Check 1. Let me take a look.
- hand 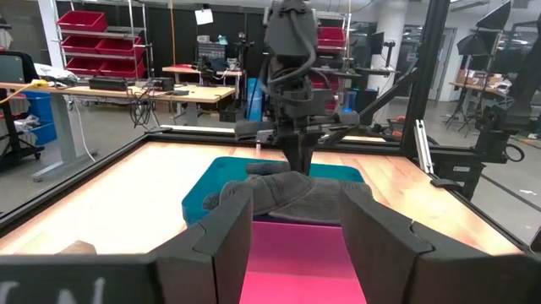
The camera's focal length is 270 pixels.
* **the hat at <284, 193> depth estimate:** 0.33 m
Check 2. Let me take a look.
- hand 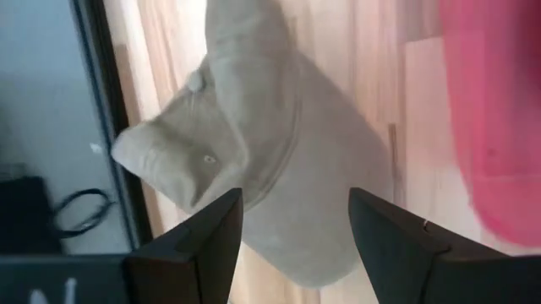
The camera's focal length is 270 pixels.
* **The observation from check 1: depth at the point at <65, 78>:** 2.07 m
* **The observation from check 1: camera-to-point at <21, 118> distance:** 2.63 m
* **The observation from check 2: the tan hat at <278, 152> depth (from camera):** 0.18 m
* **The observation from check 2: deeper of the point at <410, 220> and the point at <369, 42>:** The point at <369, 42>
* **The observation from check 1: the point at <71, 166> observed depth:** 2.42 m
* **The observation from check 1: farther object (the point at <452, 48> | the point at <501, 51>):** The point at <452, 48>
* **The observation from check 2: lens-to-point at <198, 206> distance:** 0.19 m
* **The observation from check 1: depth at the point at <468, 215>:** 0.51 m
